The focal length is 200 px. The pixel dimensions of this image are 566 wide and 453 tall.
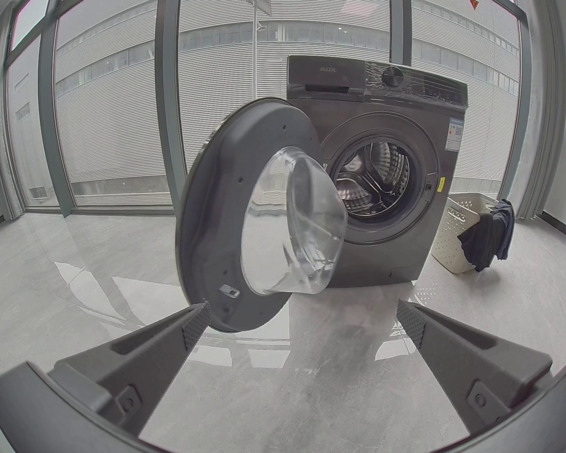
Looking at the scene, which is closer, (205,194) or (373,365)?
(205,194)

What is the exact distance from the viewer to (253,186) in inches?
10.57

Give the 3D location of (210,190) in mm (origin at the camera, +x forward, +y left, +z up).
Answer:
(227, 86, 41)

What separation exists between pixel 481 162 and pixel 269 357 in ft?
7.033

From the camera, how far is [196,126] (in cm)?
121.5

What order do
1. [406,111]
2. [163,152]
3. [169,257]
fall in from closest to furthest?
[406,111] → [169,257] → [163,152]

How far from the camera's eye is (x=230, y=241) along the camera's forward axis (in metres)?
0.255

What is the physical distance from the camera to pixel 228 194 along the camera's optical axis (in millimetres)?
233

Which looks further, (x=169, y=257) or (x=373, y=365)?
(x=169, y=257)

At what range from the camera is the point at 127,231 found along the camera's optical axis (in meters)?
1.252

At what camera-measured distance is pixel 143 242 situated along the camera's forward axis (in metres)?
1.151

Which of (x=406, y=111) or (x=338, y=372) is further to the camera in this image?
(x=338, y=372)

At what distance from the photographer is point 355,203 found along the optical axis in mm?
885

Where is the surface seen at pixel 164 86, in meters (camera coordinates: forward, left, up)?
(0.942, 0.739, 0.819)

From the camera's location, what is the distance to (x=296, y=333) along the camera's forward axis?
2.177ft

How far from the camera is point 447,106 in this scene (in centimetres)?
42.3

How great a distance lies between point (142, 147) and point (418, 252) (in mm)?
1809

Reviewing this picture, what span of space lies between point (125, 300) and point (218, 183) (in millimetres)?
908

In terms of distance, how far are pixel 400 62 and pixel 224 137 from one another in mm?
1282

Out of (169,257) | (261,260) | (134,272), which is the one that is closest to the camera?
(261,260)

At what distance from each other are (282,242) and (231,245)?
7.0 cm

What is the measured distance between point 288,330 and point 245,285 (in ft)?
1.516

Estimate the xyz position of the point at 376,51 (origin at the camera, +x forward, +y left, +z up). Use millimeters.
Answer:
(893, -572, 1087)
